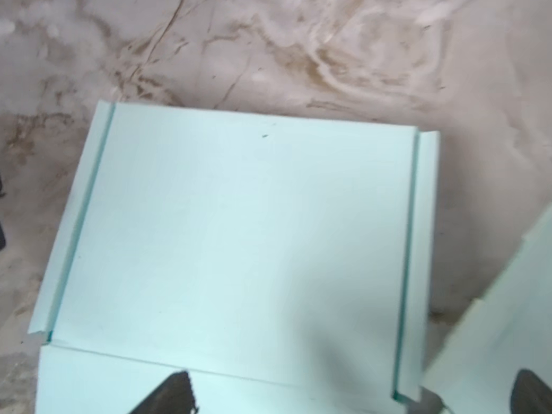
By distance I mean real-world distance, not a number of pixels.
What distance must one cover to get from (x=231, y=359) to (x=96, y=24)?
0.223 meters

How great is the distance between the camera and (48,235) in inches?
9.25

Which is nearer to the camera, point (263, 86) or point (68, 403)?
point (68, 403)

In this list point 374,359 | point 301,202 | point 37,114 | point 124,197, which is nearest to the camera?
point 374,359

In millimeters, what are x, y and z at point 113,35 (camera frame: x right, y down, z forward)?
(-100, -104, 252)

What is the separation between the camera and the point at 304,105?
0.674 feet

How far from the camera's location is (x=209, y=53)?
230 mm

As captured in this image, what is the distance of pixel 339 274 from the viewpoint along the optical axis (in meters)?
0.143

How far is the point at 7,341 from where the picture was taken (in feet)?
0.750

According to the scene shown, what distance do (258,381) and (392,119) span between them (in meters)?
0.136

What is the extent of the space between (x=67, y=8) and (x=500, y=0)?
279 mm

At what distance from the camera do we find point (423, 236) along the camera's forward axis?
0.136 m

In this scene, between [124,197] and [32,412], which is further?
[32,412]

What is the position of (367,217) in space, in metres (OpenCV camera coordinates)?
(0.038, 0.004, 0.144)

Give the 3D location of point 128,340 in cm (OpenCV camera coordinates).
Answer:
(-5.6, 4.9, 16.3)

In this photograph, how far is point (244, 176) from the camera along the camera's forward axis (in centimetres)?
16.3

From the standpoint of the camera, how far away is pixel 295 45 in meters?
0.215

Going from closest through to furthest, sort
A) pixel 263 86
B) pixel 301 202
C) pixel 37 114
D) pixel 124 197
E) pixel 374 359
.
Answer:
1. pixel 374 359
2. pixel 301 202
3. pixel 124 197
4. pixel 263 86
5. pixel 37 114

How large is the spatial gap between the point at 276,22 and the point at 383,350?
18.5 centimetres

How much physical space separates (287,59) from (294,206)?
10.2cm

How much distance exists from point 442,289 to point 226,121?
0.420ft

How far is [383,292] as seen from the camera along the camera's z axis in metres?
0.137

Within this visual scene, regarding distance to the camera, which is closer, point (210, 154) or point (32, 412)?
point (210, 154)
